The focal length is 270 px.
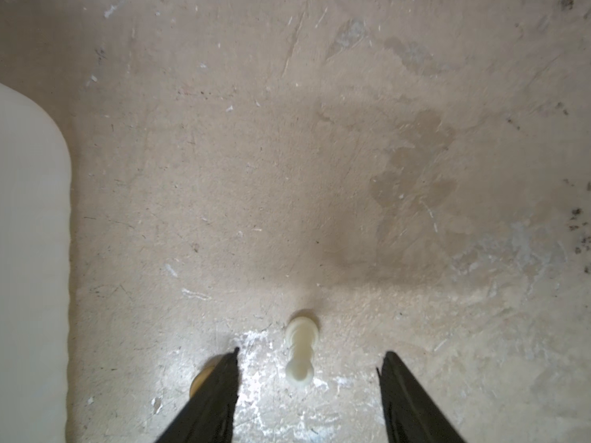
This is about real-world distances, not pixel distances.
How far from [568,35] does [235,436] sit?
0.944 ft

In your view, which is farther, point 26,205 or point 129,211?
point 129,211

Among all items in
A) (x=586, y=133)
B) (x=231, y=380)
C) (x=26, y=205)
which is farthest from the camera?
(x=586, y=133)

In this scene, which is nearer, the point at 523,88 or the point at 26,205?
the point at 26,205

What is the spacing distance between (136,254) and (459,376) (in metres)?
0.20

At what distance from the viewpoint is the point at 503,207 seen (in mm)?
148

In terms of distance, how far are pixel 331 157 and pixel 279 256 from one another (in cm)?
6.0

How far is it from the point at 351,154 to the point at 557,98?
0.400ft

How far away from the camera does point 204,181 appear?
0.15 metres

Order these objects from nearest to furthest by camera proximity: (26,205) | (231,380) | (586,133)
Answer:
(231,380), (26,205), (586,133)

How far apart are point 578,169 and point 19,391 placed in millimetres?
298

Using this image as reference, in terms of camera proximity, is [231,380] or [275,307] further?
[275,307]

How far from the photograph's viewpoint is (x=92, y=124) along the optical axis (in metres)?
0.16

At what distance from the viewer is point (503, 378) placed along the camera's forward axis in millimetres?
151

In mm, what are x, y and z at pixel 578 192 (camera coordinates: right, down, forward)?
(163, -16, 146)

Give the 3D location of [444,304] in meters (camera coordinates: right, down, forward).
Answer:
(0.086, 0.044, 0.151)

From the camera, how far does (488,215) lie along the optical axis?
5.84 inches

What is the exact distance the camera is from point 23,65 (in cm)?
15.6

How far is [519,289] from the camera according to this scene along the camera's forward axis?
0.488ft

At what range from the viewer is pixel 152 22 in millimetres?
153

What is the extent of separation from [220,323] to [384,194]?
116mm

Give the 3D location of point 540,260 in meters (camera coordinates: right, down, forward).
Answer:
(0.141, 0.021, 0.148)

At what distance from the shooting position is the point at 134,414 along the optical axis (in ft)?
0.53
